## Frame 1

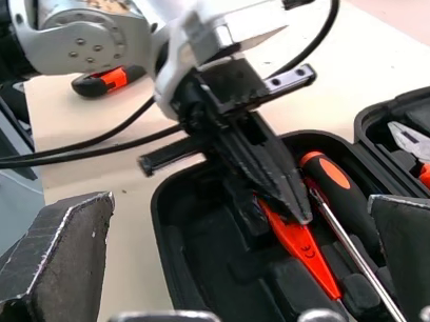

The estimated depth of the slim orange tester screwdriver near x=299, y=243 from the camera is 0.23m.
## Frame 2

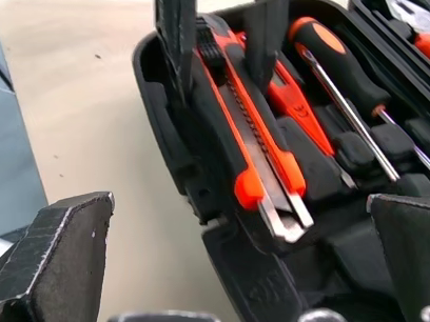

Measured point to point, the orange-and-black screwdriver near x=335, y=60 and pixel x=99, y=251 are 0.19m apart.
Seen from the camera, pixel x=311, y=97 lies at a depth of 0.24m.
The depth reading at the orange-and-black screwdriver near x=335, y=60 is 0.24m.
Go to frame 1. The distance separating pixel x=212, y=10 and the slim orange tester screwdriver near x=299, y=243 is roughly 0.13m.
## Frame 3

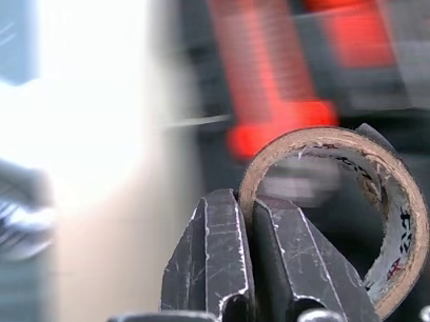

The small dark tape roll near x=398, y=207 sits 0.09m from the camera.
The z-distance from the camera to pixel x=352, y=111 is 0.15m.
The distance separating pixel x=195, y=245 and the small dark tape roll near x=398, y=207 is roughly 0.05m.
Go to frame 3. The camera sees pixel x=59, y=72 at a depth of 0.20m.
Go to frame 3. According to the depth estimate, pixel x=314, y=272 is 0.06m from the camera.
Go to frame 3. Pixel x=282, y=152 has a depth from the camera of 0.09m.
